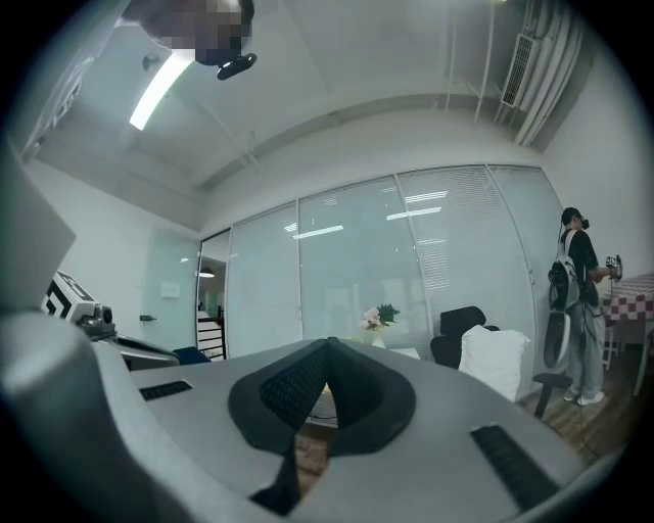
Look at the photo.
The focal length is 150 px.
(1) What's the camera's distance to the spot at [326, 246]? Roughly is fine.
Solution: 1.4 metres
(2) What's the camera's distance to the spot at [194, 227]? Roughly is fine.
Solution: 2.3 metres
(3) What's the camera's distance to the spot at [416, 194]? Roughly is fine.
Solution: 1.3 metres
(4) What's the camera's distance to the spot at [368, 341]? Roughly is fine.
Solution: 1.1 metres
